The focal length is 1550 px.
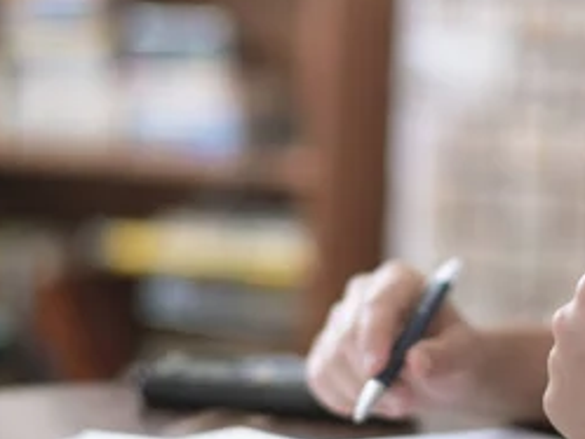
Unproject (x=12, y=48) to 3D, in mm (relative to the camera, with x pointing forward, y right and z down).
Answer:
(3266, -579, -356)

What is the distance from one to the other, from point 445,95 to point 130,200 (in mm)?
1037

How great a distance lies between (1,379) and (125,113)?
0.66 meters

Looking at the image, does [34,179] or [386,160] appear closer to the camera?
[386,160]

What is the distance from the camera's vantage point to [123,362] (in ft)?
11.1

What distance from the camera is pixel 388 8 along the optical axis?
2.92 metres

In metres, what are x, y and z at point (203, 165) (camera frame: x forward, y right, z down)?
(3.07, -0.18, -0.11)

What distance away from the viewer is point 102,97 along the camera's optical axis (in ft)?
10.4

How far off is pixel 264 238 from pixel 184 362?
5.99 feet

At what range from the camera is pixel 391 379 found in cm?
117

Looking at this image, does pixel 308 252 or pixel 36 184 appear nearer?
pixel 308 252

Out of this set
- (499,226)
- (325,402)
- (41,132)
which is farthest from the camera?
(41,132)

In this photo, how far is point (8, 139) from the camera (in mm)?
3286

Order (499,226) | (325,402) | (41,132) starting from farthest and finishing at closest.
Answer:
(41,132) → (499,226) → (325,402)

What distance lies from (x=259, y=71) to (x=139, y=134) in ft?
0.93

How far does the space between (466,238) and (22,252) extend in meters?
1.10

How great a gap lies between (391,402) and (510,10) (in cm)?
160

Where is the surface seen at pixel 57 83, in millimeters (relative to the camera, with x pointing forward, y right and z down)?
(3217, -481, -279)

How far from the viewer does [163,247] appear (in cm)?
322

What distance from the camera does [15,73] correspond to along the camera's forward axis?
327cm

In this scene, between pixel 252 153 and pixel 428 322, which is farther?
pixel 252 153

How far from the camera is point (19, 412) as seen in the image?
121 centimetres

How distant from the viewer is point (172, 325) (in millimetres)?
3332
